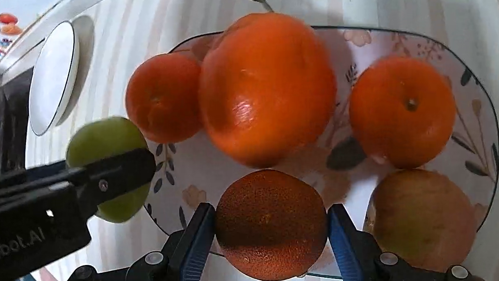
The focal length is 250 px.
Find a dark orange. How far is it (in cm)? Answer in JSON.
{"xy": [270, 224], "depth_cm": 9.6}
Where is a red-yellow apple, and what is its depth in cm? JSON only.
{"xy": [421, 217], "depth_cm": 9.3}
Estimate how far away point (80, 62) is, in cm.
26.8
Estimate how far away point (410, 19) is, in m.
0.156
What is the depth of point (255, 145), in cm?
11.9
